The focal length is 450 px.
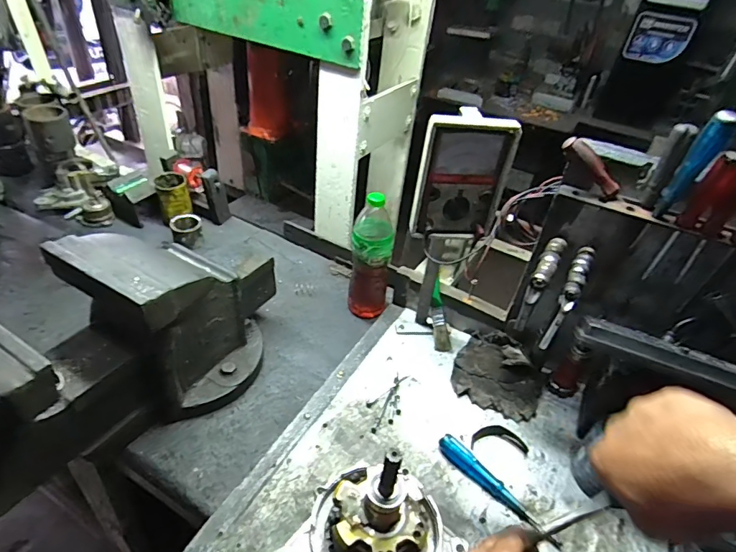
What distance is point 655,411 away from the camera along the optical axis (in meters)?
0.32

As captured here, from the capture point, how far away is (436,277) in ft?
2.71

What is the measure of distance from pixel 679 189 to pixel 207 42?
4.660ft

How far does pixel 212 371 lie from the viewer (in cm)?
73.5

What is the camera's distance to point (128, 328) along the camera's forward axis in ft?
2.09

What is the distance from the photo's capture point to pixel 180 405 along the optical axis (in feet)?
2.24

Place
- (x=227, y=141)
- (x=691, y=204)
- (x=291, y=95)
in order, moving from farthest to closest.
(x=227, y=141) > (x=291, y=95) > (x=691, y=204)

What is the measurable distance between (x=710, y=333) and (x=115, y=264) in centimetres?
79.9

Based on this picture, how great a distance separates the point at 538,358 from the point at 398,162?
0.76 m

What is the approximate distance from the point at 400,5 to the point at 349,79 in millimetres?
308

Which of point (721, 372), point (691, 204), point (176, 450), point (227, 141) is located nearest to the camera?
point (721, 372)

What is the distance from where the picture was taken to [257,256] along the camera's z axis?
817mm

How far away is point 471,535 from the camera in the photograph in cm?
58.8

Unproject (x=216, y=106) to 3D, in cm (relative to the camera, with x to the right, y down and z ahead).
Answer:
(-53.5, -59.3, 159.6)

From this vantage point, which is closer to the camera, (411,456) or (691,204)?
(691,204)

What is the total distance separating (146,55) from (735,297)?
1.38 meters

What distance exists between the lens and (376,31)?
1176mm

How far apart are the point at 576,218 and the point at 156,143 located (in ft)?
3.91

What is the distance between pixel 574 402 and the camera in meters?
0.78

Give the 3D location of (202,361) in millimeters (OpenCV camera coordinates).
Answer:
(-268, 139, 716)

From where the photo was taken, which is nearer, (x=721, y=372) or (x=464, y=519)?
(x=721, y=372)

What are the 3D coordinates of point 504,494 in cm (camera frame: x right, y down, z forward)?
(18.9, 30.6, 62.2)

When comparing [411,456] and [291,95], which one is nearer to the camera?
[411,456]
